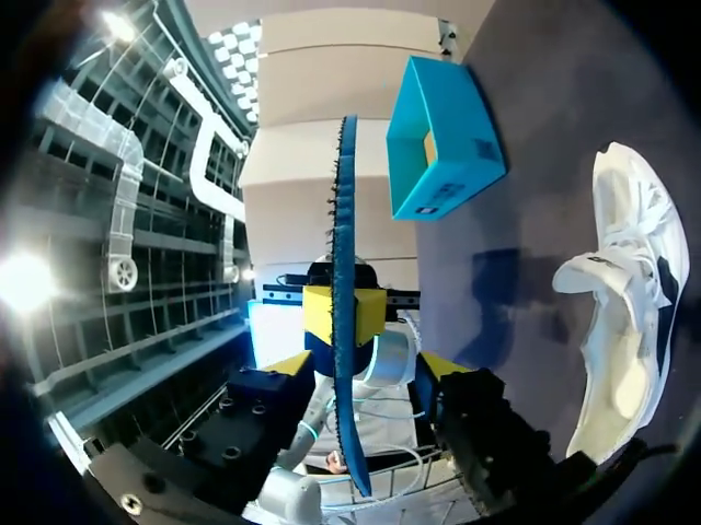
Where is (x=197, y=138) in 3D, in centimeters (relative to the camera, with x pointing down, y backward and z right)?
(-264.6, -316.5, -339.2)

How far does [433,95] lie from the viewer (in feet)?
1.049

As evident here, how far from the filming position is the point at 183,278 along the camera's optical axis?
4147 mm

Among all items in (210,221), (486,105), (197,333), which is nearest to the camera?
(486,105)

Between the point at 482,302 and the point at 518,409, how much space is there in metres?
0.242

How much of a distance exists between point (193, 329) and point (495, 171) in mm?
6341

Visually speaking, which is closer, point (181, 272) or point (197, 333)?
point (181, 272)

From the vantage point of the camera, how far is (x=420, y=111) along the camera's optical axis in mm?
526

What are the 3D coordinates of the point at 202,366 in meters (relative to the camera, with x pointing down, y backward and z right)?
(2.404, -4.237, -4.015)

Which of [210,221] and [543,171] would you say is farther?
[210,221]

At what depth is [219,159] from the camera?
4538 millimetres

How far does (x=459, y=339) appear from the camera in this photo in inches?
21.80

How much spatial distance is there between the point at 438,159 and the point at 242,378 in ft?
1.180

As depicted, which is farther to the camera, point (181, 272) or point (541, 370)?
point (181, 272)

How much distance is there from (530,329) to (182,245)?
5.662 meters

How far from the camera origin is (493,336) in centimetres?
40.2

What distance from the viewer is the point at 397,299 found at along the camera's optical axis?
200 mm

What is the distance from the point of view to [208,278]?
5166 millimetres

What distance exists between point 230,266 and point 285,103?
5162mm

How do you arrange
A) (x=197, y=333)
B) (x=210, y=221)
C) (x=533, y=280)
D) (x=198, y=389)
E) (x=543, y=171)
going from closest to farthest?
(x=543, y=171) < (x=533, y=280) < (x=198, y=389) < (x=197, y=333) < (x=210, y=221)

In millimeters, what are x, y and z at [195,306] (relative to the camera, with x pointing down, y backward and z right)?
(954, -4625, -4302)

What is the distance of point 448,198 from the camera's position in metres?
0.477

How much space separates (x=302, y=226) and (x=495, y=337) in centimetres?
161.5
